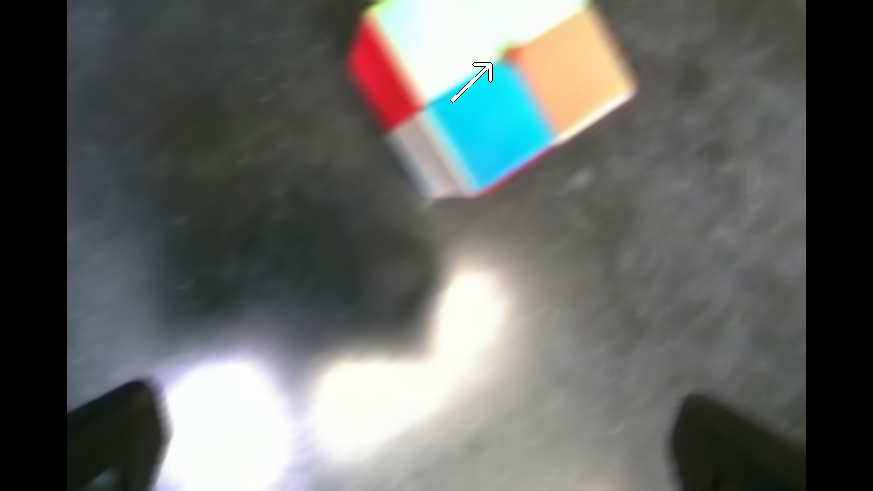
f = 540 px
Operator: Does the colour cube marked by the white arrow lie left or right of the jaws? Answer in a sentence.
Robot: The lateral correction needed for the colour cube marked by the white arrow is to the right.
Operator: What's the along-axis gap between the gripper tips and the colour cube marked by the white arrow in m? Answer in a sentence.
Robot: The colour cube marked by the white arrow lies ahead of the gripper tips, along the gripper axis, by 0.056 m.
